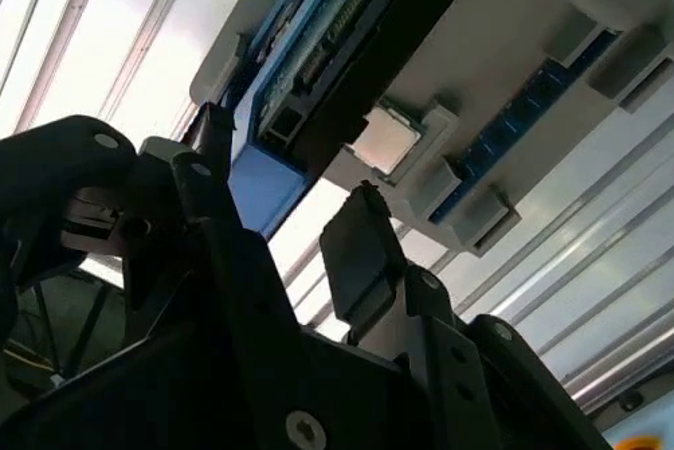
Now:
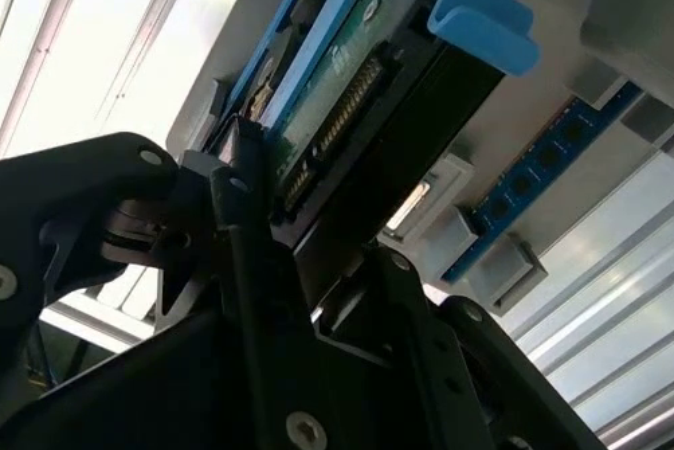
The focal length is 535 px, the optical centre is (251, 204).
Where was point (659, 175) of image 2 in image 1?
[617, 129]
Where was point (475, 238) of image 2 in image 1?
[459, 182]
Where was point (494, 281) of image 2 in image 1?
[475, 224]
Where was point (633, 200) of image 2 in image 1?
[598, 154]
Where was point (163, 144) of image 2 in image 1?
[182, 96]
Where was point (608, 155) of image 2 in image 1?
[576, 111]
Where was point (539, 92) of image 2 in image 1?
[515, 52]
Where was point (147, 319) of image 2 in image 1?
hidden
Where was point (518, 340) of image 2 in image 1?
[497, 285]
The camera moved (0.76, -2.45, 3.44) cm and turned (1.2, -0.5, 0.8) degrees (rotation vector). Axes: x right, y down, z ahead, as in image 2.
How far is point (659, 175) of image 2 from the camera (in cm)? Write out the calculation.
Match in image 1: (617, 129)
Lens distortion: too large to triangulate
Estimated depth ~ 27.2 cm
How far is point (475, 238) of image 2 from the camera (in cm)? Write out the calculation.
Match in image 1: (459, 182)
Lens distortion: small
Without the rotation = (459, 182) rotated by (-1.2, 0.5, -0.8) degrees = (464, 190)
Shift in y = 190 - 238 = -48 px
Pixels from centre = 190 - 204 = -14 px
Depth = (focal length * move down - pixels from centre * move ahead) / shift = (535 * (-2.45) - (-14) * 3.44) / (-48) = (-1310.75 - (-48.16)) / (-48) = -1262.59 / (-48) = 26.3 cm
